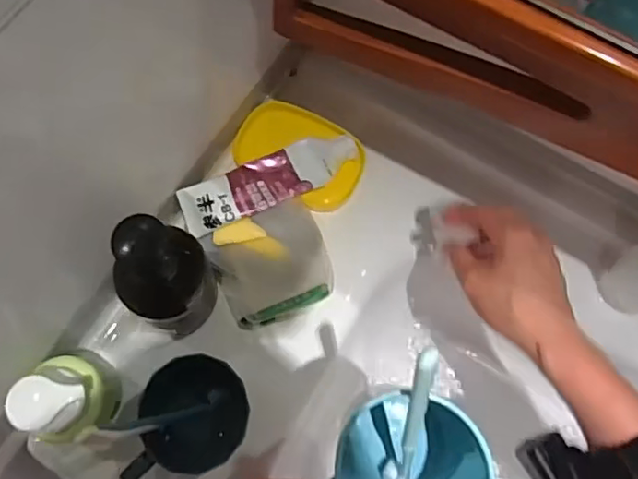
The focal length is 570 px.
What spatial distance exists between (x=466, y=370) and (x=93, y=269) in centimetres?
44.5

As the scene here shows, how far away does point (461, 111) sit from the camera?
0.615m

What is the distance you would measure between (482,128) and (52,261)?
17.67 inches

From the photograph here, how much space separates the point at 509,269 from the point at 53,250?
0.375m

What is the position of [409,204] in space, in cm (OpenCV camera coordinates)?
(9.4, -4.0, 61.3)

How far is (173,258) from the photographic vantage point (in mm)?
429

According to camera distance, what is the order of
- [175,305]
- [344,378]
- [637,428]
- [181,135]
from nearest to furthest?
1. [637,428]
2. [175,305]
3. [181,135]
4. [344,378]

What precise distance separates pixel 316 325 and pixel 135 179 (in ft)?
0.747

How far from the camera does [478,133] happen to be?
0.616m

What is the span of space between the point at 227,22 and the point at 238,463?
394mm

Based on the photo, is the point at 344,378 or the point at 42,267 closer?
the point at 42,267

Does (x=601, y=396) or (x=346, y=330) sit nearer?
(x=601, y=396)

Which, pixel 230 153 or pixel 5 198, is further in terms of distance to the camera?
pixel 230 153

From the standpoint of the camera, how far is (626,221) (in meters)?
0.609

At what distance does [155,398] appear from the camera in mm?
521

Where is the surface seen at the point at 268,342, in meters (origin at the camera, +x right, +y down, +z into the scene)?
(-0.052, 0.099, 0.565)

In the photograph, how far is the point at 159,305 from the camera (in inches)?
17.72

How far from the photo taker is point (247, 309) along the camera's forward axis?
0.557m

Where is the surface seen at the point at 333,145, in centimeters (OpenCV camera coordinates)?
(1.3, -9.9, 58.3)

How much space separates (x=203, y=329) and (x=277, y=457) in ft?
0.443

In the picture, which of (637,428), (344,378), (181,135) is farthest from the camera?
(344,378)

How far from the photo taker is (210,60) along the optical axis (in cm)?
49.3

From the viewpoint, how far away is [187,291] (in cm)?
45.2
